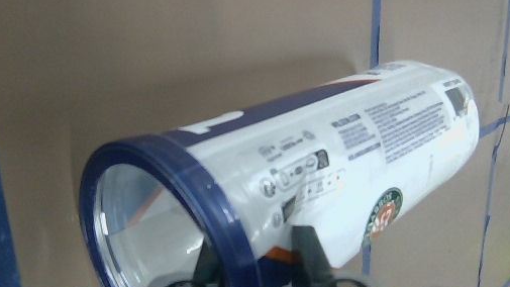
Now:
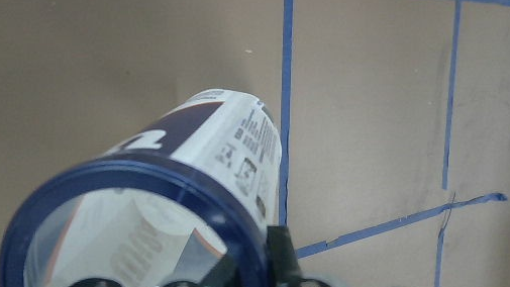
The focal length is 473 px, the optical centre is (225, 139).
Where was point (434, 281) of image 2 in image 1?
[486, 203]
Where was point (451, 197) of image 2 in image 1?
[505, 110]
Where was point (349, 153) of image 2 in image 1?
[430, 57]
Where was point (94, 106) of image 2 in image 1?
out of view
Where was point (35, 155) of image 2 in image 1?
[87, 53]
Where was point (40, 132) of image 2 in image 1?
[92, 16]
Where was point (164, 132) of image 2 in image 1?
moved
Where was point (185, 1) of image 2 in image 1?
out of view
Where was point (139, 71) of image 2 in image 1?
out of view
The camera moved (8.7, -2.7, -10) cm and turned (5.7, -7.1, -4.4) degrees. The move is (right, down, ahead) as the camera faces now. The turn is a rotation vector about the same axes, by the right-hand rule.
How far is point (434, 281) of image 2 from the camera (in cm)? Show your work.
Match in image 1: (486, 203)
Lens distortion: small
Without the rotation = (486, 203) rotated by (-5.7, 7.1, 4.4) degrees = (567, 284)
Parallax in x = 567 - 434 = 133 px
Pixels from centre = 567 - 225 = 342 px
Depth = (focal length * move right - pixels from centre * move ahead) / parallax = (473 * 8.7 - 342 * (-10)) / 133 = (4115.1 - (-3420)) / 133 = 7535.1 / 133 = 56.7 cm
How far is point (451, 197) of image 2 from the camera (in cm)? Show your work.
Match in image 1: (505, 110)
Lens distortion: small
Without the rotation = (505, 110) rotated by (-5.7, 7.1, 4.4) degrees = (591, 183)
Parallax in x = 591 - 451 = 140 px
Pixels from centre = 591 - 225 = 366 px
Depth = (focal length * move right - pixels from centre * move ahead) / parallax = (473 * 8.7 - 366 * (-10)) / 140 = (4115.1 - (-3660)) / 140 = 7775.1 / 140 = 55.5 cm
